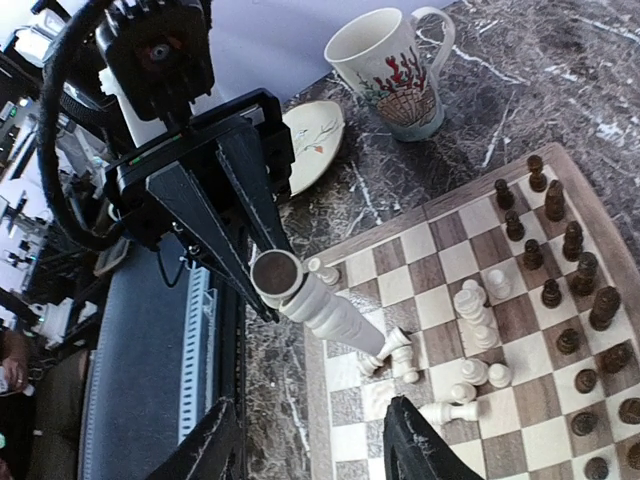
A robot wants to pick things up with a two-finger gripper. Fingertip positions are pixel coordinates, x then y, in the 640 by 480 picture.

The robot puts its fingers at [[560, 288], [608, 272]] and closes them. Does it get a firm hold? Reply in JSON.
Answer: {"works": true}

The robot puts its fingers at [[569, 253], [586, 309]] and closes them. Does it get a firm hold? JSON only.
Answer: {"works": false, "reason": "blocked"}

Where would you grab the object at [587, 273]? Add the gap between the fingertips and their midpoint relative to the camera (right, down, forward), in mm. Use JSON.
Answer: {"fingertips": [[552, 288], [615, 270]], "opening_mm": 48, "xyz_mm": [180, 25, 174]}

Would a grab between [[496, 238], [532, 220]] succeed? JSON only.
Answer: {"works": true}

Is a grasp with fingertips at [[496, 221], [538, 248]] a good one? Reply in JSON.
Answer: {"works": false, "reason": "blocked"}

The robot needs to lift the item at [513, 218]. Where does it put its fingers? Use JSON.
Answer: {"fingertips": [[494, 236], [536, 225]]}

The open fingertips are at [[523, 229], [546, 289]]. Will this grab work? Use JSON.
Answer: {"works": false, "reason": "blocked"}

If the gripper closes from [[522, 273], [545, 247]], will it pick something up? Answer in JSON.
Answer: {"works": true}

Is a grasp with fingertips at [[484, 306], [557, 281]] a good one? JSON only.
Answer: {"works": false, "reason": "finger_hits_object"}

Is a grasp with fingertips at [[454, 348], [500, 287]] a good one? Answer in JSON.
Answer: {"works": true}

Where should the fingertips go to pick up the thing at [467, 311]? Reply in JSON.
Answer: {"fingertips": [[450, 327], [503, 314]]}

